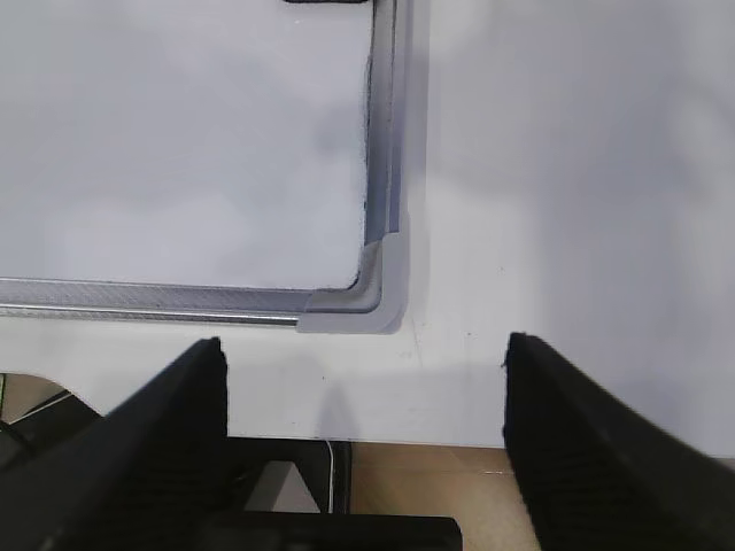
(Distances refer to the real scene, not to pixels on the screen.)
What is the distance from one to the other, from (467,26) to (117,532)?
29.0cm

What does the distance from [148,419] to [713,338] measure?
0.276 metres

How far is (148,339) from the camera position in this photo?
0.276 m

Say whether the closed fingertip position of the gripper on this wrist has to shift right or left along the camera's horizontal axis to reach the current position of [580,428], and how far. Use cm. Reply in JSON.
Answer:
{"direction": "right", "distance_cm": 3.3}

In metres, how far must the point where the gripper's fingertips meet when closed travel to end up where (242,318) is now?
0.153

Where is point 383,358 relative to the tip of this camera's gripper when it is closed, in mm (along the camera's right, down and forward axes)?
(7, 26, 155)

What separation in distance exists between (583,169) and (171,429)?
0.254 meters

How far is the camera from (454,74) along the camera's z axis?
297 mm

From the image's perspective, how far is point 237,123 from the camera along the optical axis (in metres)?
0.285

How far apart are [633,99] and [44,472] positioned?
0.304m

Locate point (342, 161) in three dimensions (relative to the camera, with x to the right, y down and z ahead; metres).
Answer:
(-0.014, -0.047, 0.281)

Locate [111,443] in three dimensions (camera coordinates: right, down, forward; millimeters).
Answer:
(-36, 26, 79)

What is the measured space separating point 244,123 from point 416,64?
0.095m

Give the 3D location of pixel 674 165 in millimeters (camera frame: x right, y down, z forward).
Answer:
(155, -45, 288)

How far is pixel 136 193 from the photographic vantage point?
0.281 m

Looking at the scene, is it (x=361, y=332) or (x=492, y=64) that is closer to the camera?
(x=361, y=332)

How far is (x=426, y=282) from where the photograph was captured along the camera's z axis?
281 millimetres

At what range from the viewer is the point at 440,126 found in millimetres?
293

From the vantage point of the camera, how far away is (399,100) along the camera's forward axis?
28.3cm

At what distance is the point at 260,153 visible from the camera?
28.3 centimetres

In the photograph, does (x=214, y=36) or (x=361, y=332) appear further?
(x=214, y=36)

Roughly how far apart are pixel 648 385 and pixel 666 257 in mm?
63

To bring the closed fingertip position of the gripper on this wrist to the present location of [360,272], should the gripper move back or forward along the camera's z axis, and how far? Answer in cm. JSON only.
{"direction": "forward", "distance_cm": 14.8}

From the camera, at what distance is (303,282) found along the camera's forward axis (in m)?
0.271
